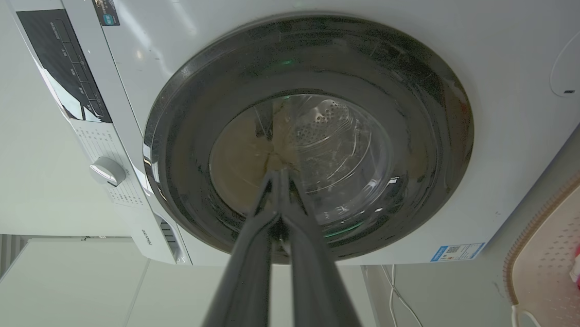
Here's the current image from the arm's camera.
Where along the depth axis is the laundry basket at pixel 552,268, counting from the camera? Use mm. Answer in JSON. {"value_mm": 421}
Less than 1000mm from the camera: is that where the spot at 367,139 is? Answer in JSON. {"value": true}
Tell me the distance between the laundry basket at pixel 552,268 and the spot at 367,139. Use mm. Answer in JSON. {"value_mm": 376}
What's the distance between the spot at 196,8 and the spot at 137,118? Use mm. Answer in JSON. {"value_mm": 190}
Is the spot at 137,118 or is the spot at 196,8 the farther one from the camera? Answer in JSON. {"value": "spot at 137,118"}
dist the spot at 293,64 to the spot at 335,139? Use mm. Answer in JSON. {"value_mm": 196}
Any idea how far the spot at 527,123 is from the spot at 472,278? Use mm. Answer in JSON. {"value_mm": 500}
